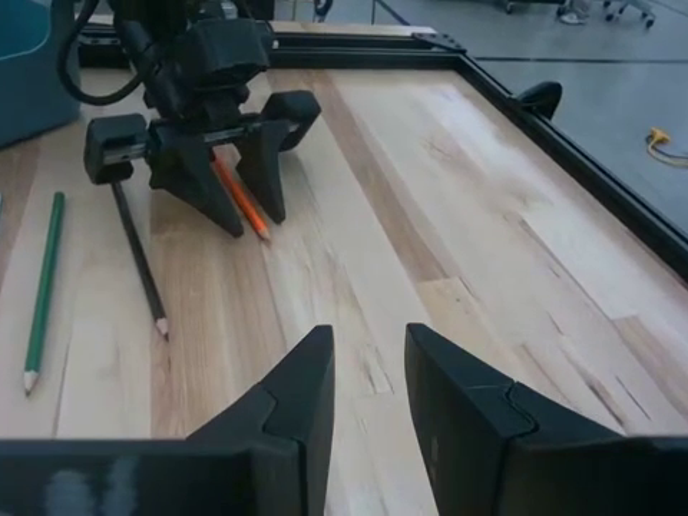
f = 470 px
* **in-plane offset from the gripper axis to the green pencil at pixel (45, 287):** Left 18.5 cm; down 6.0 cm
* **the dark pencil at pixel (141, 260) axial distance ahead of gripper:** 19.7 cm
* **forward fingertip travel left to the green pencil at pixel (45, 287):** 16.6 cm
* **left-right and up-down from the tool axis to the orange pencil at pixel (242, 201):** Left 7.7 cm; down 3.1 cm
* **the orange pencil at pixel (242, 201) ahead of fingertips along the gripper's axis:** 26.8 cm
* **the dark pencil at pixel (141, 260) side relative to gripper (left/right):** Left
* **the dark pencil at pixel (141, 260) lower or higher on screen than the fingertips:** Higher
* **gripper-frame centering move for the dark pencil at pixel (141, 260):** Left 13.6 cm; down 5.4 cm
